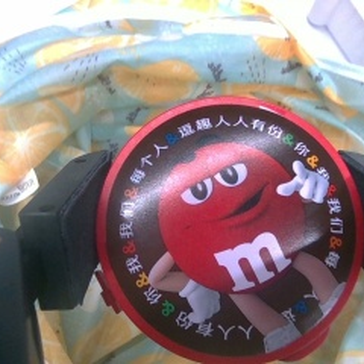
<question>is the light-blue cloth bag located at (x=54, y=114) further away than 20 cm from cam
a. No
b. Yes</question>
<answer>a</answer>
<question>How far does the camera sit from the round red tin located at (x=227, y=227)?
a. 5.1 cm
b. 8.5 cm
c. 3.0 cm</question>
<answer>b</answer>
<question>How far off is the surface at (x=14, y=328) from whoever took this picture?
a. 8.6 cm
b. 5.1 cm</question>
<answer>b</answer>
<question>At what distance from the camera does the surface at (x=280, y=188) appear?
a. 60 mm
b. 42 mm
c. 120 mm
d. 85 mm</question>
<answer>d</answer>
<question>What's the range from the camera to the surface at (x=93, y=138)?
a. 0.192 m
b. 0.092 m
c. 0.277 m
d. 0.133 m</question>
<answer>a</answer>
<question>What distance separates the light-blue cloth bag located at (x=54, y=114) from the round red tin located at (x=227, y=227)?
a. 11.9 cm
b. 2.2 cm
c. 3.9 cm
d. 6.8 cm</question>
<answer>a</answer>
